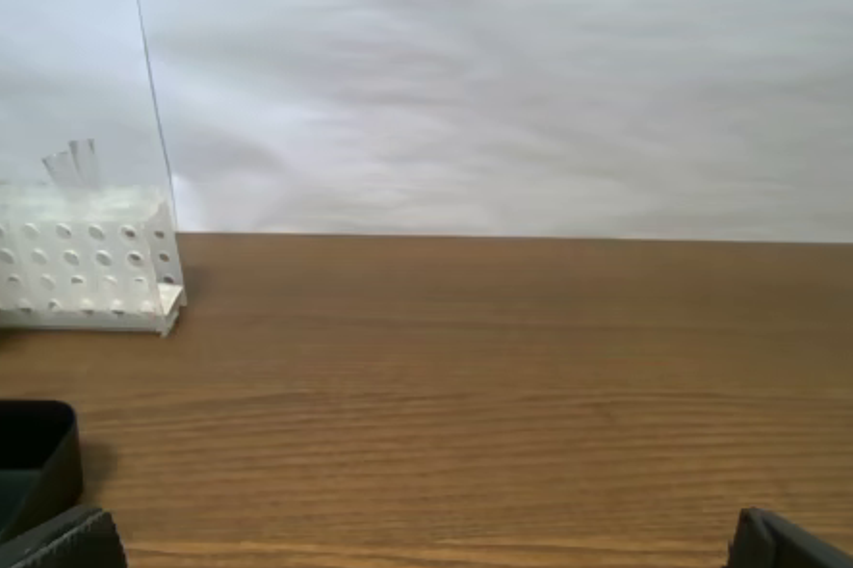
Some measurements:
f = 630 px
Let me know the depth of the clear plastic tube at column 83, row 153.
573 mm

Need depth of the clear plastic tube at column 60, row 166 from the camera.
577 mm

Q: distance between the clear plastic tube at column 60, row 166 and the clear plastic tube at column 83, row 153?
26 mm

